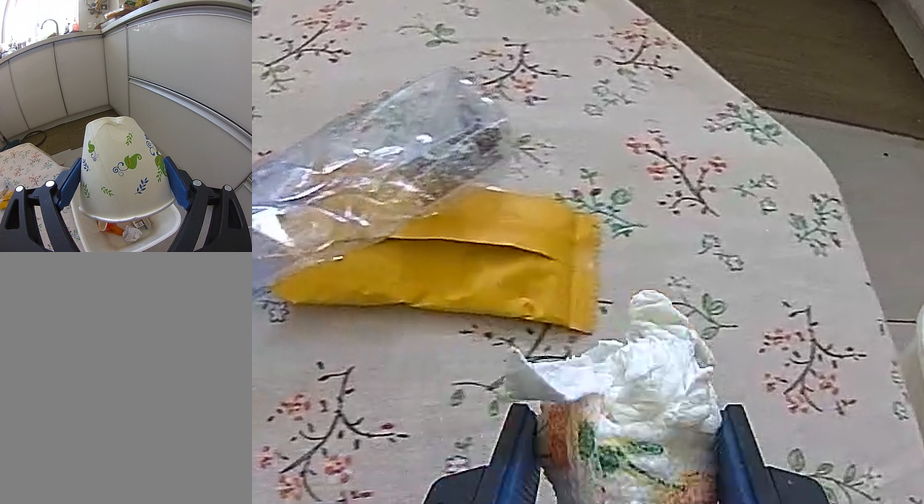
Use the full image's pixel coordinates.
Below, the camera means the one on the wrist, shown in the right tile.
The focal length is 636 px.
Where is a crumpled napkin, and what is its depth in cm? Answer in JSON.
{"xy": [642, 471], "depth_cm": 10.3}
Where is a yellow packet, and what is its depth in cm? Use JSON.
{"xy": [467, 267], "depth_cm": 24.5}
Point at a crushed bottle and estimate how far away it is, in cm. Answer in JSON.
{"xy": [312, 206], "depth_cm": 22.4}
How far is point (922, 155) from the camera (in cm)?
84.3
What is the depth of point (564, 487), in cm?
10.7
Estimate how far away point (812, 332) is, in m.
0.281
